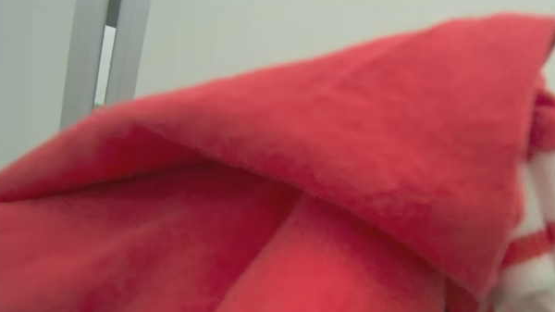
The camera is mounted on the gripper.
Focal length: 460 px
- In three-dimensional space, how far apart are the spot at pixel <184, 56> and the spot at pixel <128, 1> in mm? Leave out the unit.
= 95
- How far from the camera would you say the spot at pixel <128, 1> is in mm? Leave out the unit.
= 685
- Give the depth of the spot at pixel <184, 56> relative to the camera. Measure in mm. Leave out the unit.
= 710
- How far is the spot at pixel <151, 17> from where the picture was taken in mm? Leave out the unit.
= 692
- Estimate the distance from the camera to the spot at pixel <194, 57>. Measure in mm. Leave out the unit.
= 713
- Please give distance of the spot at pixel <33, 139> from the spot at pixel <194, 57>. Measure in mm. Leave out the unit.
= 242
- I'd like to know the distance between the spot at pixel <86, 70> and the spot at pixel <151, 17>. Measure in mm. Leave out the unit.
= 114
